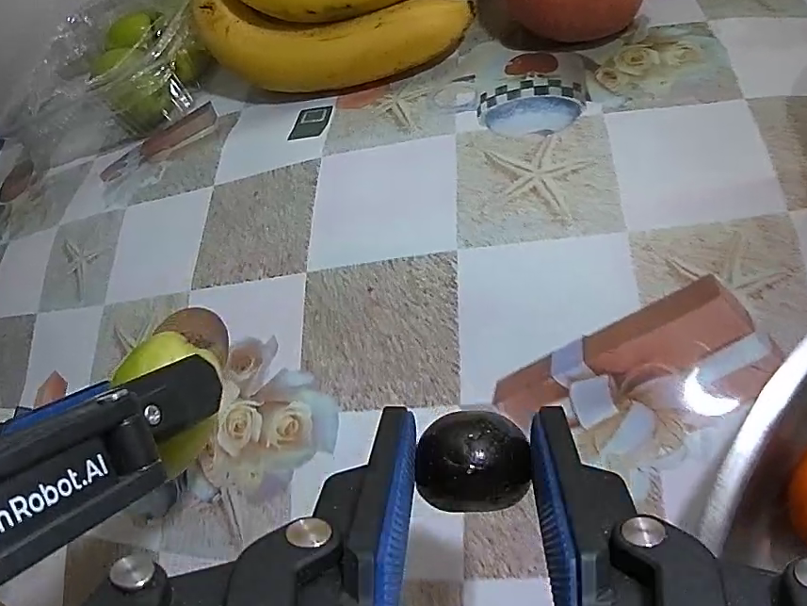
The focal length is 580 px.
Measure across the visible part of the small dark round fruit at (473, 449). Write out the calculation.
Actual size ≈ 2.2 cm
Edges: (473, 411), (473, 511)
Size in pixels = 511 - 411 = 100 px
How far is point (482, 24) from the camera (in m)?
0.302
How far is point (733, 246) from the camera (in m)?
0.203
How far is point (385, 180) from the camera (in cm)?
25.7
